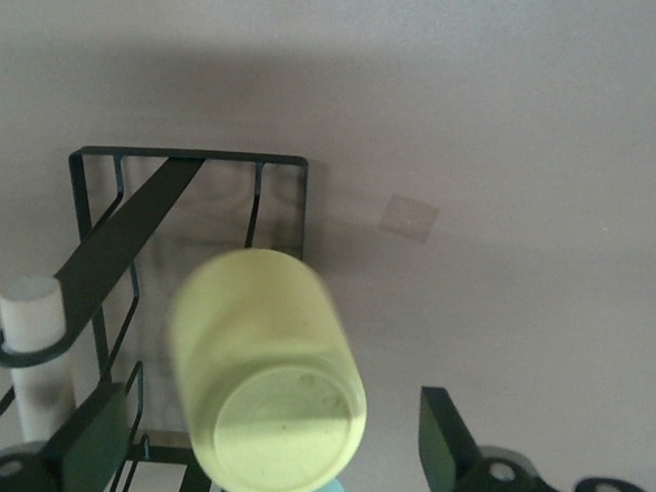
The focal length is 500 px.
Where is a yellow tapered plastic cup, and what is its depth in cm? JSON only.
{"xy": [269, 375], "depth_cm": 15.9}
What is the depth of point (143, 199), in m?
0.21
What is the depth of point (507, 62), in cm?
26.1
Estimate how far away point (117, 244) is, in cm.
16.9
